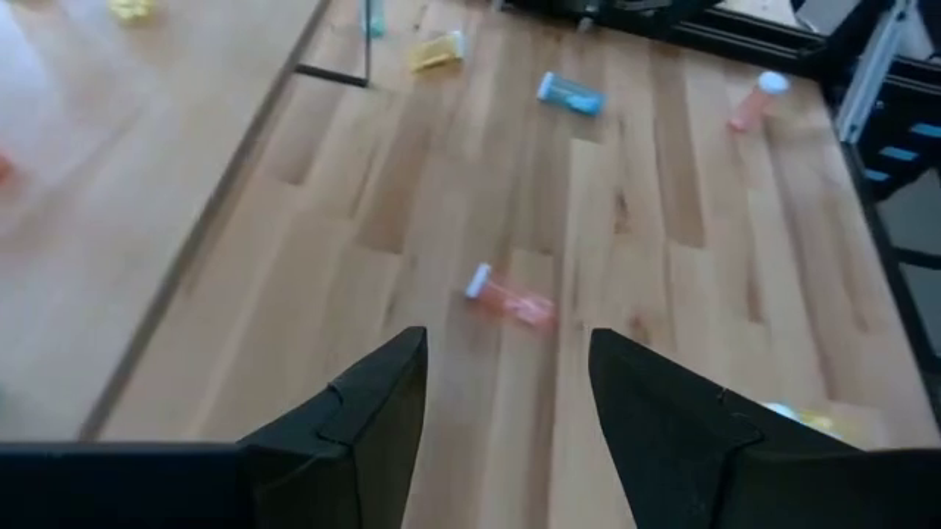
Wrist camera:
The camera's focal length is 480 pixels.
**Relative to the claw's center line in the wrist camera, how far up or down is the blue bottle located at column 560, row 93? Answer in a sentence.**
In the eye-in-hand camera, the up/down gap between the gripper's aim and the blue bottle located at column 560, row 93 is 58 mm up.

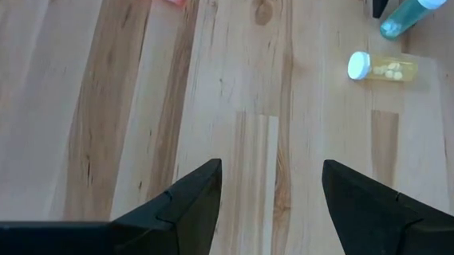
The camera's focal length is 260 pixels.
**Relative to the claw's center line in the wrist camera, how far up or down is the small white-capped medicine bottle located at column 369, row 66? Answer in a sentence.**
In the eye-in-hand camera, the up/down gap between the gripper's aim and the small white-capped medicine bottle located at column 369, row 66 is 27 mm up.

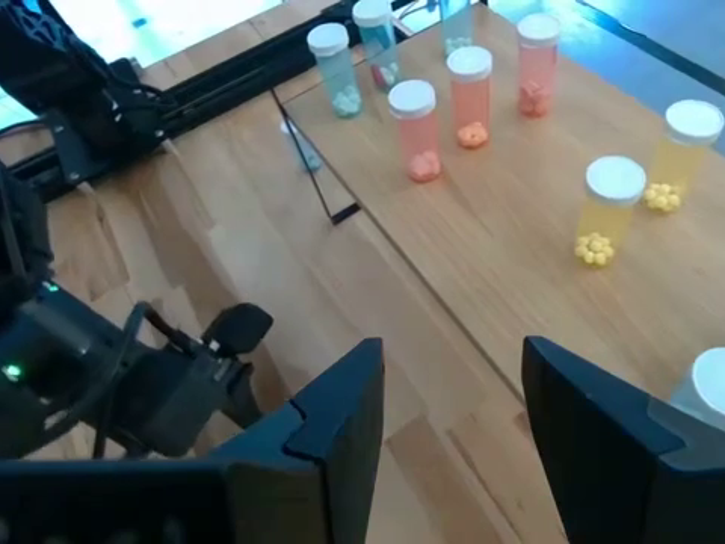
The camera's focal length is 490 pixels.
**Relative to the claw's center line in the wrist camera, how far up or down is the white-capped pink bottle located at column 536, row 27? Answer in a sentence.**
In the eye-in-hand camera, the up/down gap between the gripper's aim and the white-capped pink bottle located at column 536, row 27 is 90 mm up.

